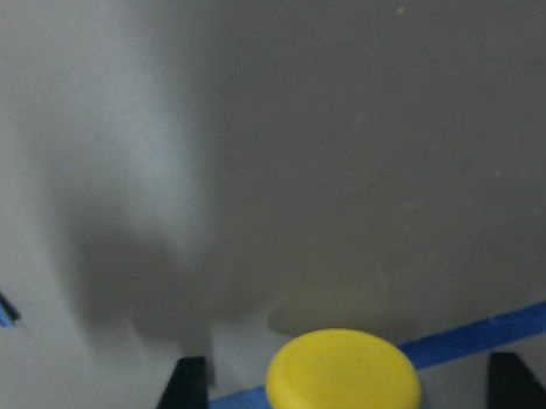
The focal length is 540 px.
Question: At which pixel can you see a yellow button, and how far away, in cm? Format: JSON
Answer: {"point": [342, 380], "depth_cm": 14}

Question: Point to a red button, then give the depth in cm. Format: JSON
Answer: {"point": null, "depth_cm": null}

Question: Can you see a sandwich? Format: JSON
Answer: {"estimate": false}

